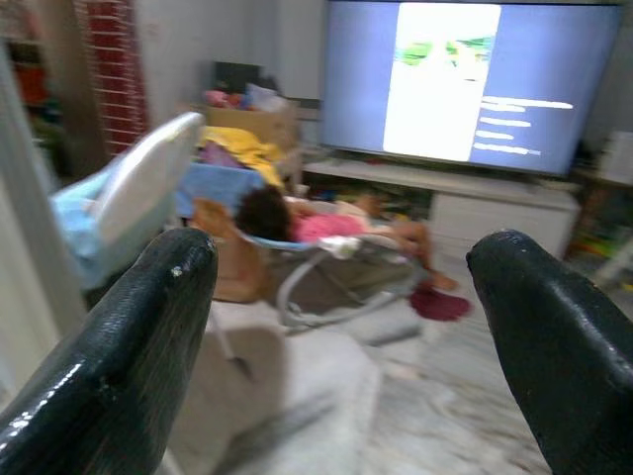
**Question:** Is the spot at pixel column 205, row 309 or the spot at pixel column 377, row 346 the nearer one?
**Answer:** The nearer one is the spot at pixel column 205, row 309.

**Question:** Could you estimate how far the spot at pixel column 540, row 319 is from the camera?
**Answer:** Approximately 0.075 m.

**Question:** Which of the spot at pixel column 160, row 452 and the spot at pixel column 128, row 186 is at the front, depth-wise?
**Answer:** Looks like the spot at pixel column 160, row 452.

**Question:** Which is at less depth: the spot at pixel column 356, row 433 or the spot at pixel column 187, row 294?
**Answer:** The spot at pixel column 187, row 294, it seems.

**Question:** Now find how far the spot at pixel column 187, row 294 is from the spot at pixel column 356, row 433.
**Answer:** I'd say 1.001 m.

